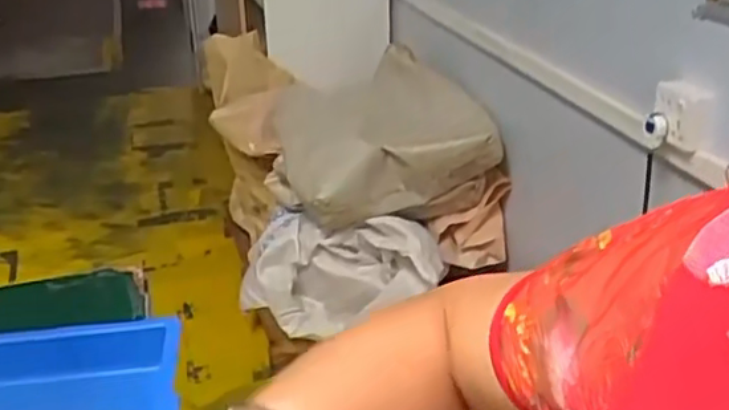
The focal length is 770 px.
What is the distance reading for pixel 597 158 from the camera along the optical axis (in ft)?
6.34

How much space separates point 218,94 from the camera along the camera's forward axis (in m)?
2.58

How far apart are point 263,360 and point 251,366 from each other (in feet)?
0.12

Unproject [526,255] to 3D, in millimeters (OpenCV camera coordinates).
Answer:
(409, 127, 1946)

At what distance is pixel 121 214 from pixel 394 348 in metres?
2.58

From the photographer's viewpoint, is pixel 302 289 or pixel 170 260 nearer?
pixel 302 289

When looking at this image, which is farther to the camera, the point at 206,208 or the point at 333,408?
the point at 206,208

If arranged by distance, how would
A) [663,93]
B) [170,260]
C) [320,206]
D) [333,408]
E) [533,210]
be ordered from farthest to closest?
[170,260], [533,210], [320,206], [663,93], [333,408]

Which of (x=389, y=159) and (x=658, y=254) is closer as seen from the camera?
(x=658, y=254)

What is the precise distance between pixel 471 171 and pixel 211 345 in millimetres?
836

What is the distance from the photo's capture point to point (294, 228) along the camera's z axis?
187.2 centimetres

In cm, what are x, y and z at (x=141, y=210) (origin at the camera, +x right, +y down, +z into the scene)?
(-82.6, 2.0, 287.0)

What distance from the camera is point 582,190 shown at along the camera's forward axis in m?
1.95

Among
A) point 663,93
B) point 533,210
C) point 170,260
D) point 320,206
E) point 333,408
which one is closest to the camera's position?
point 333,408

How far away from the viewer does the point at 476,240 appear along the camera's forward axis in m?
1.92

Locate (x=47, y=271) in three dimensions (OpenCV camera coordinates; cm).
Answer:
(-108.1, 22.6, 264.5)

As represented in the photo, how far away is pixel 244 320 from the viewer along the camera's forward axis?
2.14m

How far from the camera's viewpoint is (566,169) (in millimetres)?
1923

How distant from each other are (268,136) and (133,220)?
99.5 centimetres

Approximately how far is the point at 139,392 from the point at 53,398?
0.07 meters

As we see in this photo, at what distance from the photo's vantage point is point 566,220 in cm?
196.1

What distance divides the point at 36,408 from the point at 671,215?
59.5 cm

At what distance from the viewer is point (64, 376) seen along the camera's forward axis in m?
0.68
